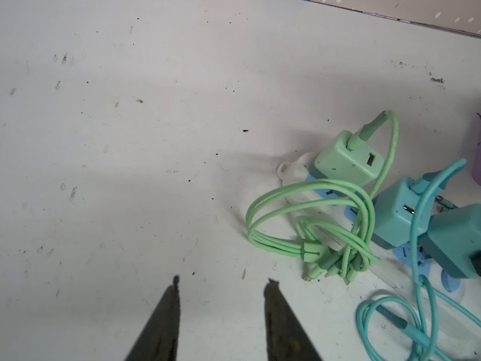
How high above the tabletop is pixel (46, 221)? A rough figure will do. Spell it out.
Zero centimetres
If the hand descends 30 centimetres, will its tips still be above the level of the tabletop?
No
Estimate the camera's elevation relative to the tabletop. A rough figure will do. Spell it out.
Twenty-two centimetres
